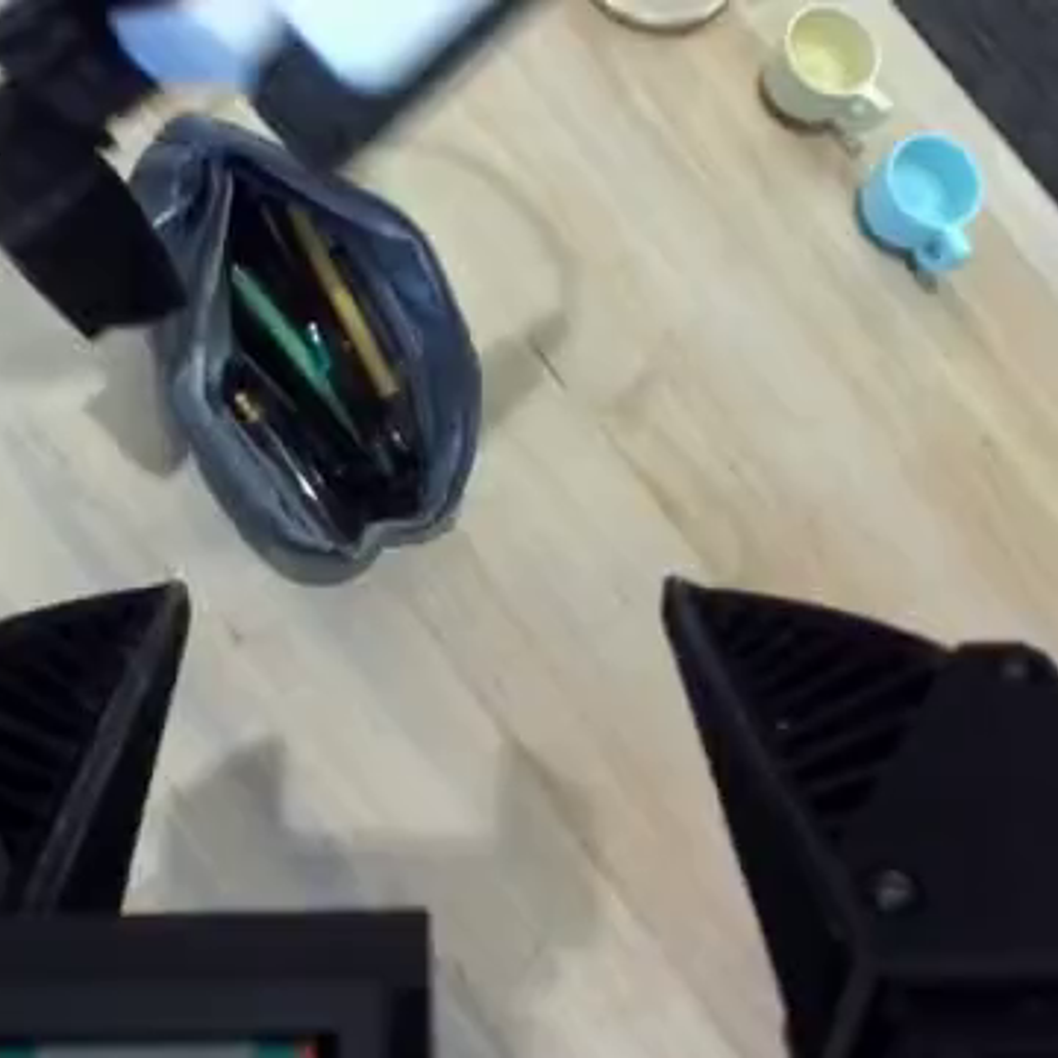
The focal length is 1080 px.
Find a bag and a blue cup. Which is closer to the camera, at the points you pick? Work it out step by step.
Bag: pixel (315, 354), depth ≈ 50.3 cm
Blue cup: pixel (921, 195), depth ≈ 59.1 cm
Comparison: 50.3 < 59.1
Closer to the camera: bag
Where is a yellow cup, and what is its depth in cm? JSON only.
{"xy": [827, 63], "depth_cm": 59.6}
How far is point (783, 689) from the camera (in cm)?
14.7
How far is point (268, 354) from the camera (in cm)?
50.4
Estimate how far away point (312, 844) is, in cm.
49.8
